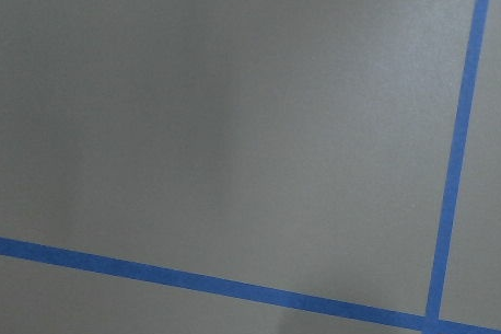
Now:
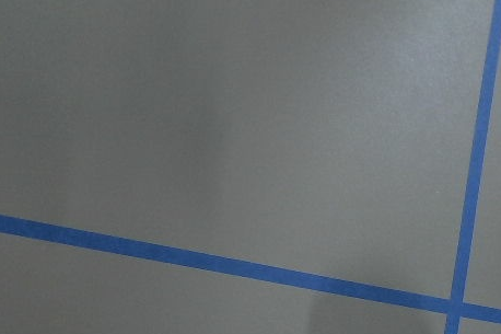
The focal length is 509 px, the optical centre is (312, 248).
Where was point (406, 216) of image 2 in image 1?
[380, 230]
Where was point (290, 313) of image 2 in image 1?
[257, 330]
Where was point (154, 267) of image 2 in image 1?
[116, 283]
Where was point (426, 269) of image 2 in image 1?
[400, 285]
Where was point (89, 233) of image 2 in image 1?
[49, 248]
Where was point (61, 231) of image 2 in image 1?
[20, 245]
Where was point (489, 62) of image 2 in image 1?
[468, 71]
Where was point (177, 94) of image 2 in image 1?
[142, 105]
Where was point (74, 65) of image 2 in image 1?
[35, 75]
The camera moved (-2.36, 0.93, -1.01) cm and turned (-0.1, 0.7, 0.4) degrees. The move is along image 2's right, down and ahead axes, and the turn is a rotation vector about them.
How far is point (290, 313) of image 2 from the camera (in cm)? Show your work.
Same point in image 1: (257, 330)
Lens distortion: small
Without the rotation = (257, 330) rotated by (0.1, -0.7, -0.4) degrees = (251, 330)
Disparity in x = 251 - 290 = -39 px
Pixels from centre = 251 - 312 = -61 px
Depth = (focal length × move right - pixels from centre × move ahead) / disparity = (509 × (-2.36) - (-61) × (-1.01)) / (-39) = (-1201.24 - 61.61) / (-39) = -1262.85 / (-39) = 32.4 cm
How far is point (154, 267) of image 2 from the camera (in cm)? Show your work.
Same point in image 1: (116, 283)
Lens distortion: small
Without the rotation = (116, 283) rotated by (0.1, -0.7, -0.4) degrees = (109, 284)
Disparity in x = 109 - 154 = -45 px
Pixels from centre = 109 - 312 = -203 px
Depth = (focal length × move right - pixels from centre × move ahead) / disparity = (509 × (-2.36) - (-203) × (-1.01)) / (-45) = (-1201.24 - 205.03) / (-45) = -1406.27 / (-45) = 31.3 cm
